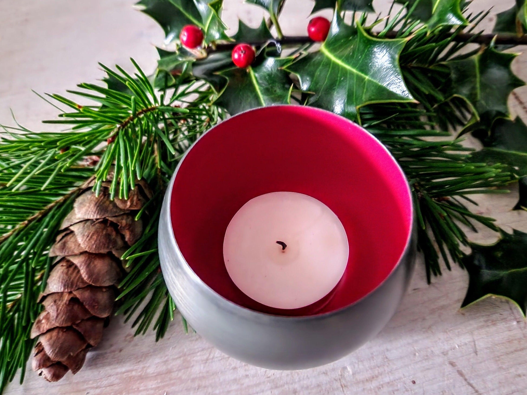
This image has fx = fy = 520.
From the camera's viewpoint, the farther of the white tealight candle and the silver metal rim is the white tealight candle.
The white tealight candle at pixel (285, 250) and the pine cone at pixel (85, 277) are 6.5 centimeters apart.
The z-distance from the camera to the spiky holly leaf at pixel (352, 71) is 15.2 centimeters.
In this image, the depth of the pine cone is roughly 15.1 centimeters.
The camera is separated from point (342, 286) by 17.1 centimeters.
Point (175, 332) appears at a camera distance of 16.4 centimeters.
